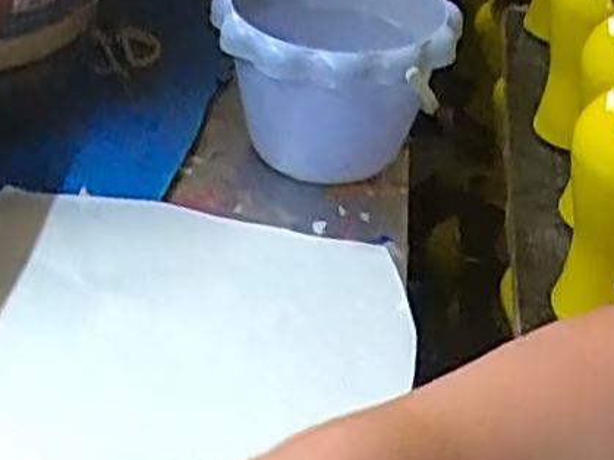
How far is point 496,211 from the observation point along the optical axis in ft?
4.154

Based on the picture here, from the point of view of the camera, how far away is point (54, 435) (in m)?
0.535

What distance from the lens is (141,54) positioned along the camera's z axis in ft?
2.492

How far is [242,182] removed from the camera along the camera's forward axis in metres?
0.666

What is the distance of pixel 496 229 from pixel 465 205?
0.056 metres

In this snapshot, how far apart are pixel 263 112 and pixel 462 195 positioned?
2.169ft

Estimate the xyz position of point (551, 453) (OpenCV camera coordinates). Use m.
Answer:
(0.080, 0.073, 0.313)

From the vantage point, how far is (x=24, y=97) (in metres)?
0.659

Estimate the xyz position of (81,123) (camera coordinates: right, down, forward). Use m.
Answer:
(-0.160, -0.076, 0.683)

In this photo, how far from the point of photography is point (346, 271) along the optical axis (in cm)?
59.5

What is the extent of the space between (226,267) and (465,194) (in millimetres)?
716

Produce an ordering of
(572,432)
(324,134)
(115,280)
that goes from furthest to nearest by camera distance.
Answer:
1. (324,134)
2. (115,280)
3. (572,432)

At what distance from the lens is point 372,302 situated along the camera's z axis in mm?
576

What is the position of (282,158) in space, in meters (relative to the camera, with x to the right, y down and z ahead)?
(-0.017, -0.049, 0.659)

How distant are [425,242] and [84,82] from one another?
2.315ft

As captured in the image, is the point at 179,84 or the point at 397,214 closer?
the point at 397,214

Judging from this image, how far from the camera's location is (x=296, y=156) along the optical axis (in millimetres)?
650

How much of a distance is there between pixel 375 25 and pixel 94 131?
0.221 metres

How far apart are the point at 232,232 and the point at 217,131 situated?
0.156 meters

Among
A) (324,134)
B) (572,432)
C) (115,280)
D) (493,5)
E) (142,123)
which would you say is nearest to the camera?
(572,432)

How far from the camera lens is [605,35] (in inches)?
27.86

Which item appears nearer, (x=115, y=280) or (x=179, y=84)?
(x=115, y=280)

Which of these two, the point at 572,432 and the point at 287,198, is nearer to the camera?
the point at 572,432
